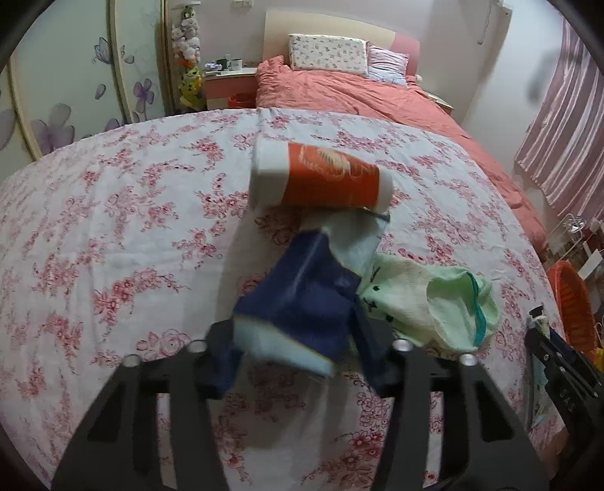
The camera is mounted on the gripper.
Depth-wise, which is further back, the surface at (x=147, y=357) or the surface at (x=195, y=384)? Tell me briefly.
The surface at (x=147, y=357), it's more distant.

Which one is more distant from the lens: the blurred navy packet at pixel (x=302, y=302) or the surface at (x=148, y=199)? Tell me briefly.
The surface at (x=148, y=199), I'd say.

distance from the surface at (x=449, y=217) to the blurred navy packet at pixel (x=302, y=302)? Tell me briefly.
I get 18.7cm.

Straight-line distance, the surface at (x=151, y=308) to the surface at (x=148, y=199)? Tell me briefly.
It's about 10.2cm.

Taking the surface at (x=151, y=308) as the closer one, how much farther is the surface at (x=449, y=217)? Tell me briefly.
Estimated 8.1cm.

